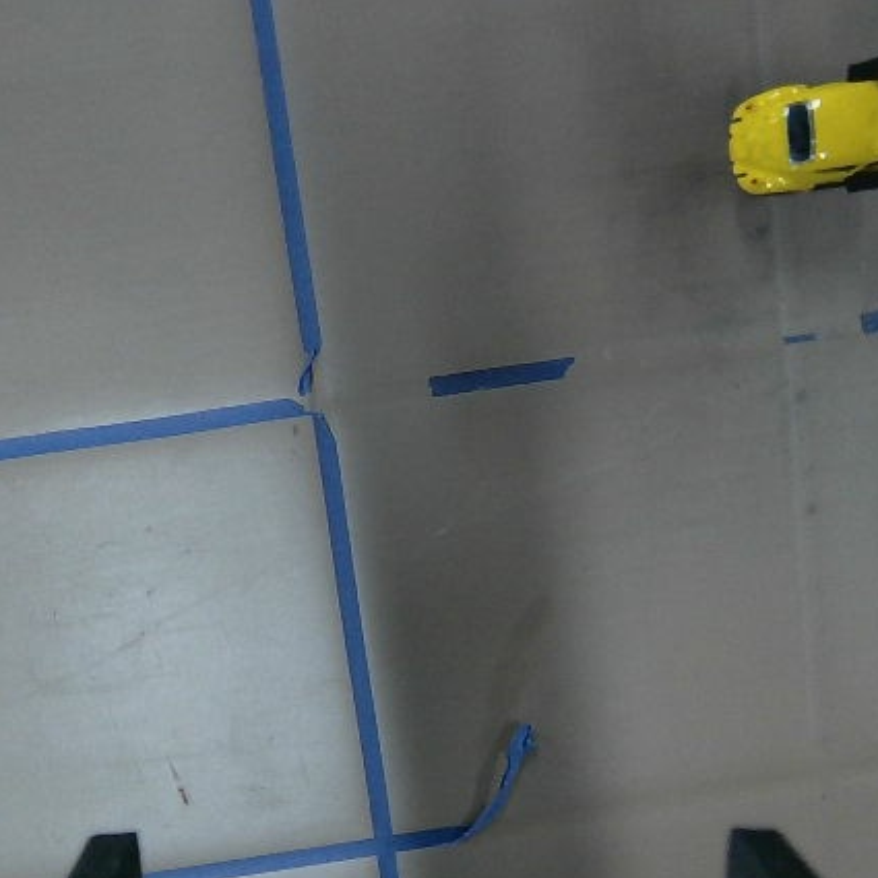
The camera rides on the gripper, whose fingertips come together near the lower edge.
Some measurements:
### If the gripper moves 0.6 metres in the direction it points, is it still short of the yellow beetle car, or not? (Y/N)
N

### How far to the left or right of where the gripper is pointing is the yellow beetle car in metres?
0.178 metres to the right

